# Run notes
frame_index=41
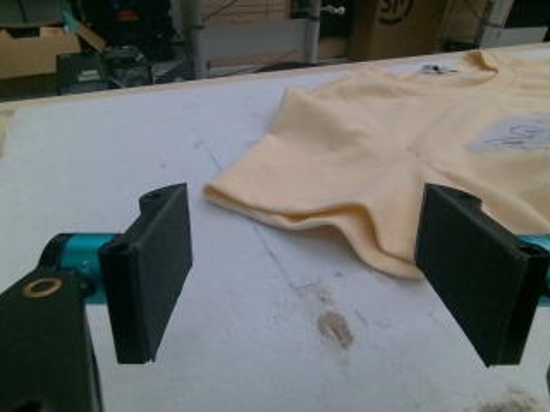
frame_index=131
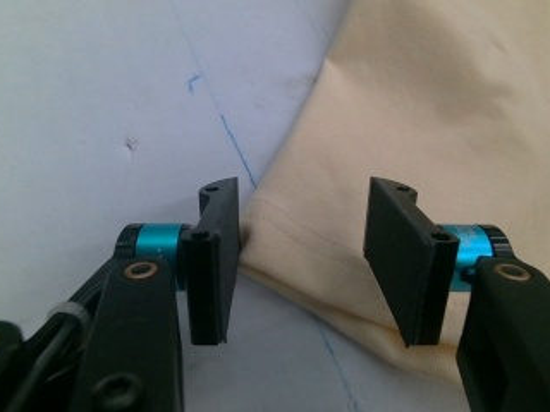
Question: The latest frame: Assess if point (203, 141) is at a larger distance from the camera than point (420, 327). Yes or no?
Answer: Yes.

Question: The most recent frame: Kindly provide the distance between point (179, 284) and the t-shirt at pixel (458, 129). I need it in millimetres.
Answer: 122 millimeters.

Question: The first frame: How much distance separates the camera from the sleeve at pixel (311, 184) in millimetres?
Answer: 229 millimeters.

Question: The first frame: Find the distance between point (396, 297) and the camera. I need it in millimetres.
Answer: 162 millimeters.

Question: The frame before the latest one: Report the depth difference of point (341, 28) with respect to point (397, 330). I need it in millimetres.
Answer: 1872 millimeters.

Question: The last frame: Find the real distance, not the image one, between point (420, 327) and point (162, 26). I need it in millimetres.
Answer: 140 millimeters.

